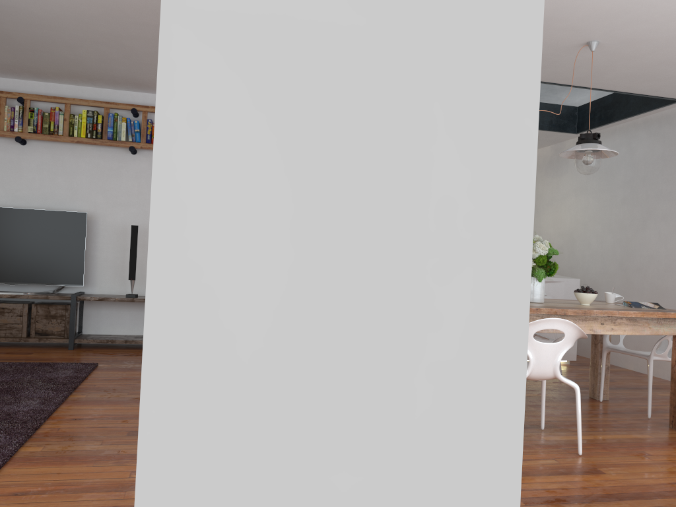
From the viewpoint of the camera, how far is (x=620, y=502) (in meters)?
2.45

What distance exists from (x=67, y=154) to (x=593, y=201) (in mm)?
5529

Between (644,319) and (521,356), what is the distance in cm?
272

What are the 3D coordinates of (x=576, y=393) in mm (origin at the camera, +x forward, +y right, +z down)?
(3073, 1253, 733)

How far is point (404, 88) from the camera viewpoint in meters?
1.20

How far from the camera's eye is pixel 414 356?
120cm

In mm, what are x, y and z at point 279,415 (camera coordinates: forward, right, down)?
(1143, -114, 316)

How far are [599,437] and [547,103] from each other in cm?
426

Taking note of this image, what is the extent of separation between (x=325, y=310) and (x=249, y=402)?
9.0 inches

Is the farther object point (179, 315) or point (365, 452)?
point (365, 452)

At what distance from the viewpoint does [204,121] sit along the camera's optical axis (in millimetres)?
1110

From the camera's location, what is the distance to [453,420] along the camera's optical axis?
1.22m

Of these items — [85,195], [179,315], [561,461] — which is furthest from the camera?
[85,195]

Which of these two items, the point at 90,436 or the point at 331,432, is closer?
the point at 331,432

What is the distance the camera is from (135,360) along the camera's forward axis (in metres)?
4.98

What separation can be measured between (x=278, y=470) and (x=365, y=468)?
0.58 feet

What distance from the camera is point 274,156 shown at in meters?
1.14

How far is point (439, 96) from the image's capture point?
121 centimetres

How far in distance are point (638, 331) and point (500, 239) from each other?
2764 millimetres

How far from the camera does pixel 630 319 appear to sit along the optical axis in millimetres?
3523

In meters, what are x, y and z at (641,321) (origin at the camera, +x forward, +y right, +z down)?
(3.54, 1.83, 0.41)

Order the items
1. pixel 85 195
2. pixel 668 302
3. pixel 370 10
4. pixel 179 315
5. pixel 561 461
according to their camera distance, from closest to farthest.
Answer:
1. pixel 179 315
2. pixel 370 10
3. pixel 561 461
4. pixel 668 302
5. pixel 85 195
